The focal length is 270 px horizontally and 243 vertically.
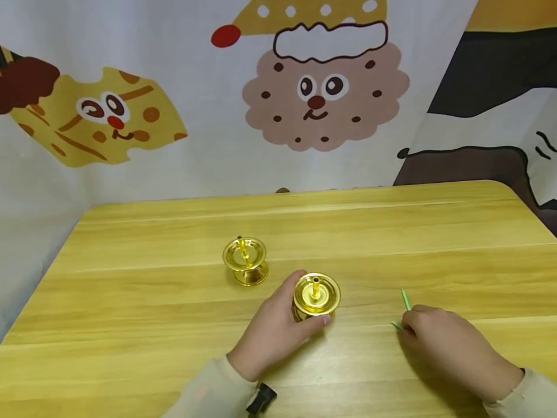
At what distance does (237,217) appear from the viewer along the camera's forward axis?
1.969ft

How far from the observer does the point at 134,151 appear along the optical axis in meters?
0.531

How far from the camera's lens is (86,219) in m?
0.621

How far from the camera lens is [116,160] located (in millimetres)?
544

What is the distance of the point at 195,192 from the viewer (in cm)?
64.2

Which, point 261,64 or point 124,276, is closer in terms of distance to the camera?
point 261,64

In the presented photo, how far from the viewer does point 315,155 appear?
56.2 cm

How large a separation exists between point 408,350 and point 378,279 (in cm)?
13.1

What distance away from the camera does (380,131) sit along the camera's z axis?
50.9 cm

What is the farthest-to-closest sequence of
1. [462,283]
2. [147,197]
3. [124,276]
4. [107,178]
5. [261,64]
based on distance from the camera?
1. [147,197]
2. [107,178]
3. [124,276]
4. [462,283]
5. [261,64]

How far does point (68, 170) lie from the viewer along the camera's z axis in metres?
0.540

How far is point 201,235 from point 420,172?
0.537m

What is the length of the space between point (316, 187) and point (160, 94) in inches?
15.01

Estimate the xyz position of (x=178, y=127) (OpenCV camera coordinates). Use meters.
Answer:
(-0.177, -0.158, 0.486)

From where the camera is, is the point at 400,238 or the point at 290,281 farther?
the point at 400,238

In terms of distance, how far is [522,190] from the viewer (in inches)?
23.33

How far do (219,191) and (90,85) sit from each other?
0.312 meters

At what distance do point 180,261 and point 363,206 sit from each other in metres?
0.408

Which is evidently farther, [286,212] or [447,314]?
[286,212]

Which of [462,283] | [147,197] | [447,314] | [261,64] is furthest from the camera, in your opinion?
[147,197]

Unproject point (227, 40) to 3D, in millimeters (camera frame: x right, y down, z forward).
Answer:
(-69, -250, 367)

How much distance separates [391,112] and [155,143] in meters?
0.434

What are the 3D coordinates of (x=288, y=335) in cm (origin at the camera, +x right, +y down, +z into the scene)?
(1.2, 17.2, 33.3)
